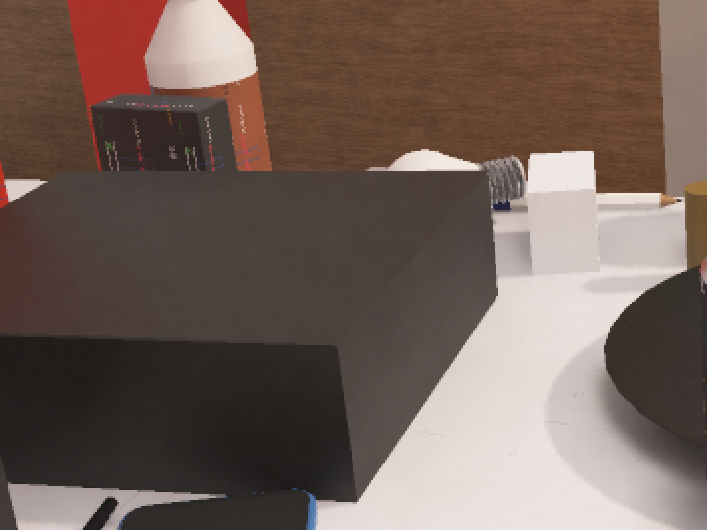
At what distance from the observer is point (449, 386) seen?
0.66 m

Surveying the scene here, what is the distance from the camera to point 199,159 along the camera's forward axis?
0.83 meters

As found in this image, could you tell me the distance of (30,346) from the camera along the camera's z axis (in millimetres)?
598

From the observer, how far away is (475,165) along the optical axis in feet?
2.77

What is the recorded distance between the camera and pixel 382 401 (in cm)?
59.8

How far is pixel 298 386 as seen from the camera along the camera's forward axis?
1.849 ft

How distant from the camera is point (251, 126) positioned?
886 mm

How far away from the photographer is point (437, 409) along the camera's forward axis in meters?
0.64

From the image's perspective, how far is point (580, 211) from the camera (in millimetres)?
765
